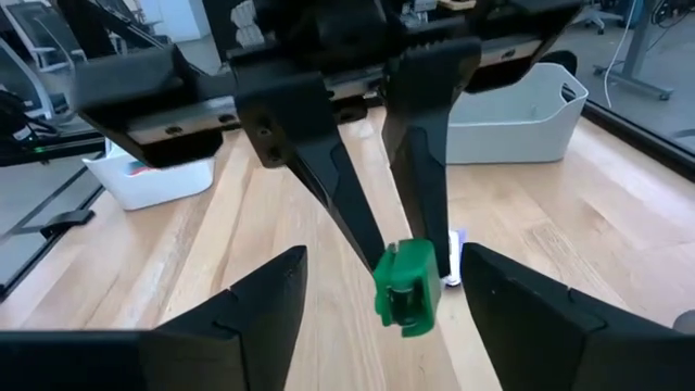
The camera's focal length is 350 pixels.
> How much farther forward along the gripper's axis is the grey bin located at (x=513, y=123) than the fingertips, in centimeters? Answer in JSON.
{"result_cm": 30.8}
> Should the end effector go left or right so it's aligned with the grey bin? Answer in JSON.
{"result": "right"}
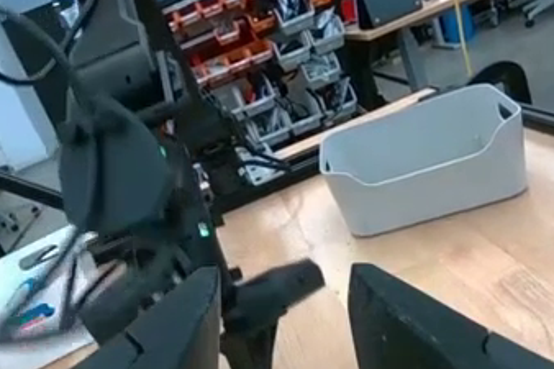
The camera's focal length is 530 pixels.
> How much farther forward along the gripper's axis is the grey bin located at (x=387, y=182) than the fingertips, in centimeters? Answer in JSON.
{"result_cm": 38.8}
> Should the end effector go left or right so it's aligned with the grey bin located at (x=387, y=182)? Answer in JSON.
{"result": "right"}
